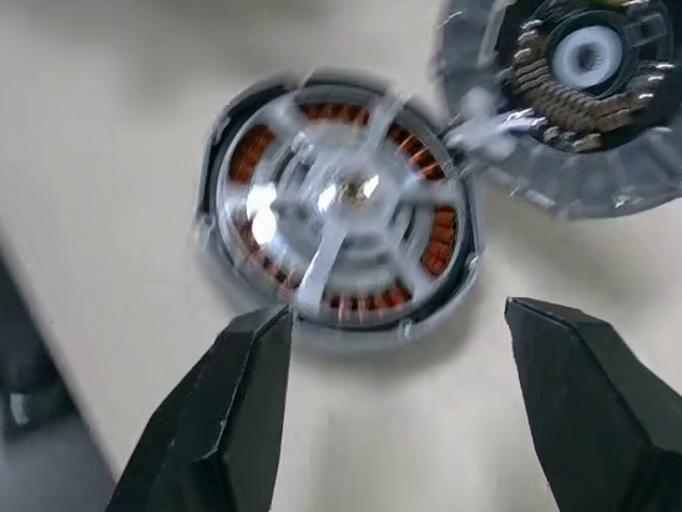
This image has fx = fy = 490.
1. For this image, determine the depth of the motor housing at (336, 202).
0.154 m, roughly.
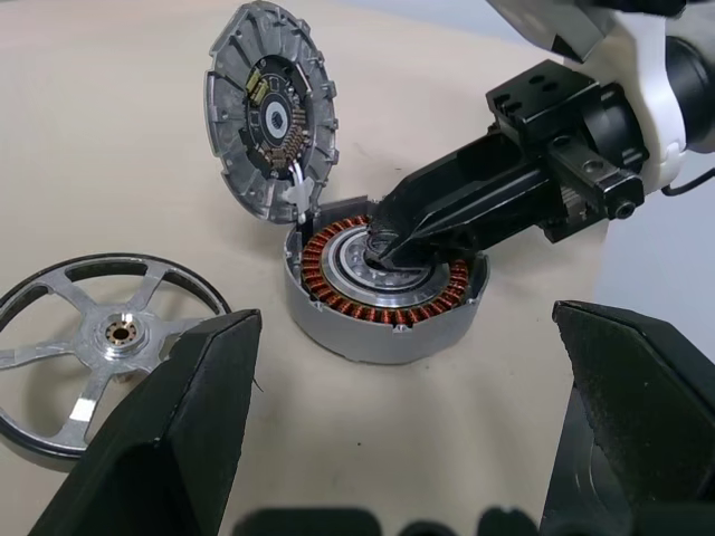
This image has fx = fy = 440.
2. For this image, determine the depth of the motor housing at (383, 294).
0.181 m, roughly.
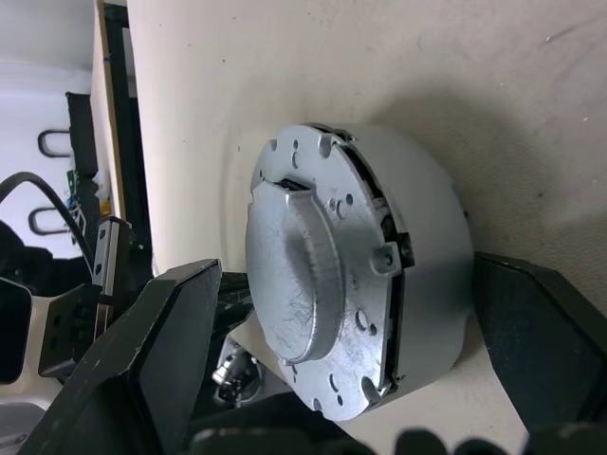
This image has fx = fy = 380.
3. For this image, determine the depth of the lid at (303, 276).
0.098 m, roughly.
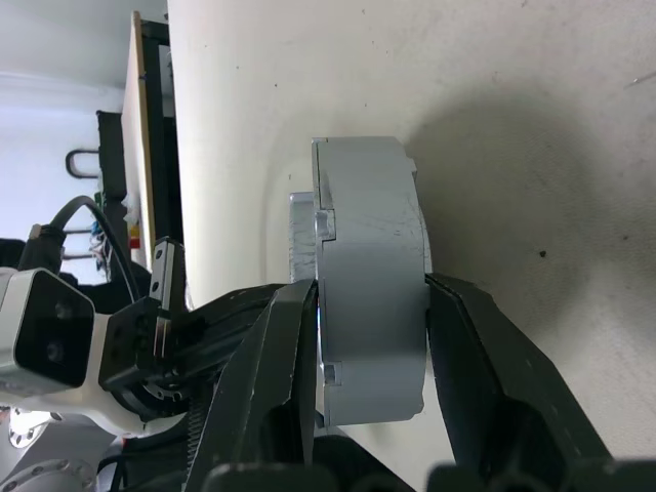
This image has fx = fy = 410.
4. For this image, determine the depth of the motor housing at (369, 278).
0.091 m, roughly.
